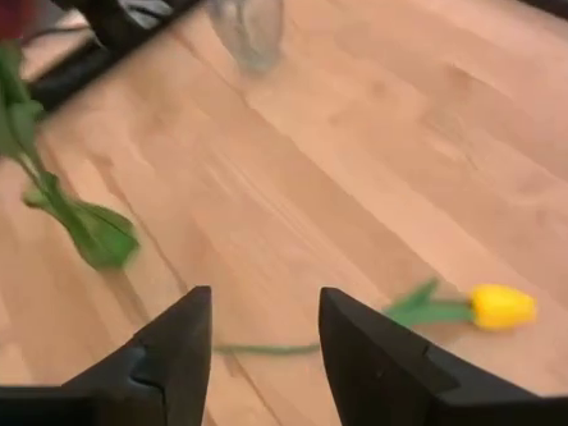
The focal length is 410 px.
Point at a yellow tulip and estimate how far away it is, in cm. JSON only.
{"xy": [504, 310], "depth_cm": 31.2}
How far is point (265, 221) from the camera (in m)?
0.43
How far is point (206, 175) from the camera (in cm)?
48.1
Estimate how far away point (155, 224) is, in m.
0.47
